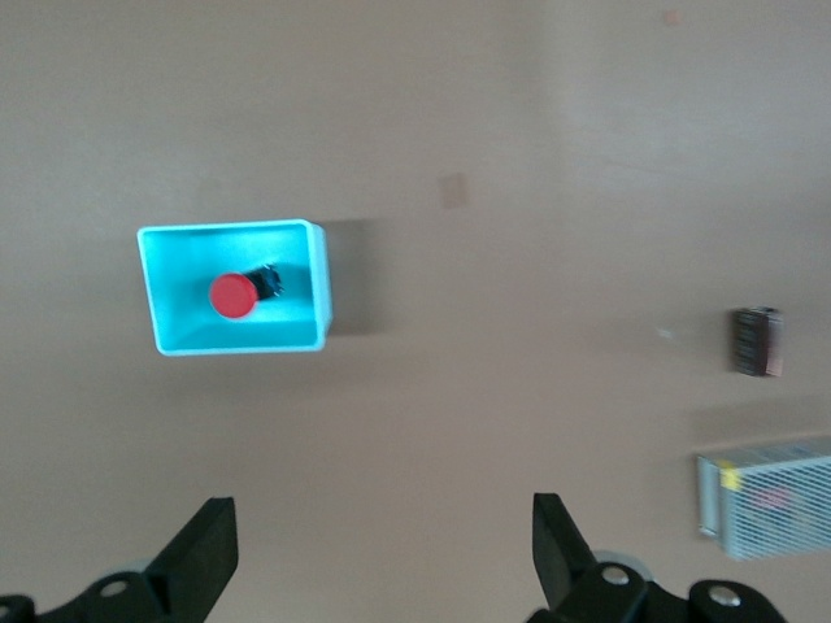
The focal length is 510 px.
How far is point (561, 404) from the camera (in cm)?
50.3
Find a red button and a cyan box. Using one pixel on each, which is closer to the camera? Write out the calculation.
Red button: pixel (235, 299), depth ≈ 40.8 cm
Cyan box: pixel (183, 256), depth ≈ 46.1 cm
Depths: 40.8 < 46.1
Closer to the camera: red button
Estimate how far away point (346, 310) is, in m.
0.487
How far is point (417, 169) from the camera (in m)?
0.454
